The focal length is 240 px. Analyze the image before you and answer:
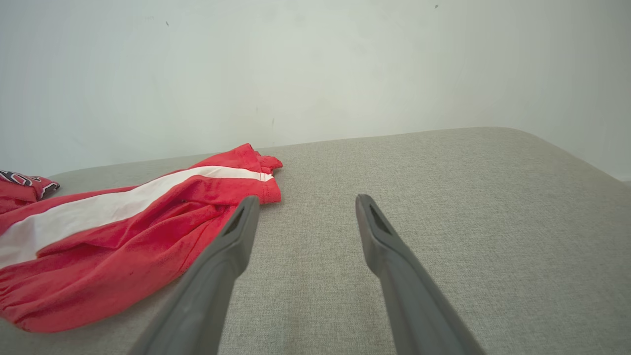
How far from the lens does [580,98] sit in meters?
0.546

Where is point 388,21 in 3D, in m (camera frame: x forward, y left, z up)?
(0.499, -0.152, 0.372)

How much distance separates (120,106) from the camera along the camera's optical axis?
2.018 feet

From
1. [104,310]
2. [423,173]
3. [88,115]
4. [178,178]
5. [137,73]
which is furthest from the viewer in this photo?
[88,115]

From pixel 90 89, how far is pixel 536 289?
0.928 m

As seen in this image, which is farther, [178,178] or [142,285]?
[178,178]

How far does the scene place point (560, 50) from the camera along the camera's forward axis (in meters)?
0.500

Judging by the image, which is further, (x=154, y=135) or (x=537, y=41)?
(x=154, y=135)

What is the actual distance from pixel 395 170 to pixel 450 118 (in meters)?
0.396

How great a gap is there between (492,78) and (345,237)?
58.5 centimetres

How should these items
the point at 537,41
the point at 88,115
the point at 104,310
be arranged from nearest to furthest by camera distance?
the point at 104,310, the point at 537,41, the point at 88,115

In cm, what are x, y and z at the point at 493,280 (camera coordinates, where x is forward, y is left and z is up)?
(18.0, -13.6, -6.4)

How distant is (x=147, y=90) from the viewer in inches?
23.26

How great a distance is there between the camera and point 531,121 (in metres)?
0.586

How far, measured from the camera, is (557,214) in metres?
0.225

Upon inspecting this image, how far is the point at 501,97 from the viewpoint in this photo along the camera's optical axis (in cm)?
56.3

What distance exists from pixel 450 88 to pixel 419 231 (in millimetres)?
494

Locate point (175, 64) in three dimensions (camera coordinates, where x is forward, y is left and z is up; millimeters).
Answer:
(557, 337, 313)

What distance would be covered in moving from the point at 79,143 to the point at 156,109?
29.7 cm

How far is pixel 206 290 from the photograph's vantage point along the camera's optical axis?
0.218 ft

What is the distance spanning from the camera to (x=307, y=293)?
0.624 feet

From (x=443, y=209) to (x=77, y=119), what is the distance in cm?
92.0
